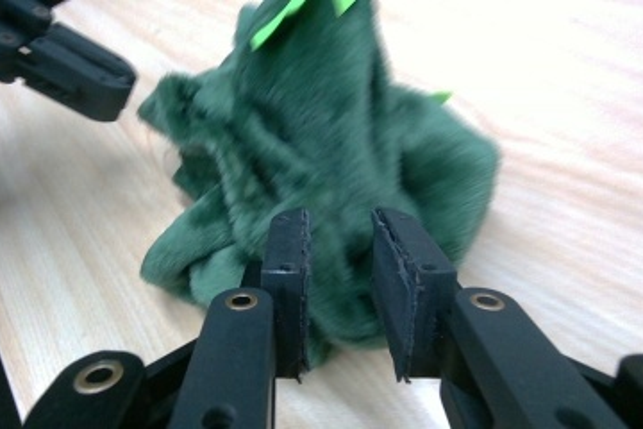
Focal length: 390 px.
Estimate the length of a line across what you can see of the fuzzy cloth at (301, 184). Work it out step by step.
Actual size ≈ 12.5 cm
Edge pixels: (178, 293), (409, 90)
Size in pixels = √((409 − 178)² + (293 − 90)²) = 308 px
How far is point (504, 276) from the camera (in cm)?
15.7
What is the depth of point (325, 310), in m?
0.10
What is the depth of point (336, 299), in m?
0.10
